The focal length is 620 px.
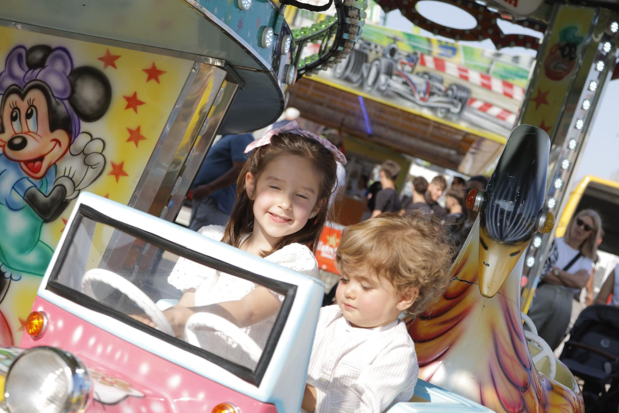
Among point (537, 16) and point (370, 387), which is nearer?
point (370, 387)

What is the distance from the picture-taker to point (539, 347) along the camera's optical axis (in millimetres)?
2278

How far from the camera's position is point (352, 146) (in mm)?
11987

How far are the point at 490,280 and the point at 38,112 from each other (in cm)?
148

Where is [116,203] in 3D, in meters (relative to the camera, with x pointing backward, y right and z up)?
(-1.33, -0.41, 0.01)

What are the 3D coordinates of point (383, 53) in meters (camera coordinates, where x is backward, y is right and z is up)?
(-8.16, 0.97, 2.01)

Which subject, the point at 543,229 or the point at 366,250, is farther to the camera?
the point at 543,229

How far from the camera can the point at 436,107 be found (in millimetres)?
8268

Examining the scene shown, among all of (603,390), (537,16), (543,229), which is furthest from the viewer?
(537,16)

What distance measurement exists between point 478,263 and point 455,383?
0.36m

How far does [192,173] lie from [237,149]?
1847 mm

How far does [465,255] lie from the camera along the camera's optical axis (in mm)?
2007

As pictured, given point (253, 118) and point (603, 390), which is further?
point (603, 390)

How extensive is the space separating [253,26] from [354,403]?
1.00m

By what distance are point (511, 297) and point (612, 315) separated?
2.21 meters

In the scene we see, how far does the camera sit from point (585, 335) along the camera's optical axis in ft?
12.3

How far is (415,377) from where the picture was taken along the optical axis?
156 centimetres

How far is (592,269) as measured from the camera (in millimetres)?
4684

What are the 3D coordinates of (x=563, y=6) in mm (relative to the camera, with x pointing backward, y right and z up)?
(-3873, 1592, 1248)

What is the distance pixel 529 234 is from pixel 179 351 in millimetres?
1123

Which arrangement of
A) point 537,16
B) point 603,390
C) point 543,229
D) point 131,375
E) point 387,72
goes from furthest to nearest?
point 387,72 → point 537,16 → point 603,390 → point 543,229 → point 131,375

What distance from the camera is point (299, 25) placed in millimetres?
8055

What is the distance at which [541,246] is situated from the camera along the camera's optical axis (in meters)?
3.80
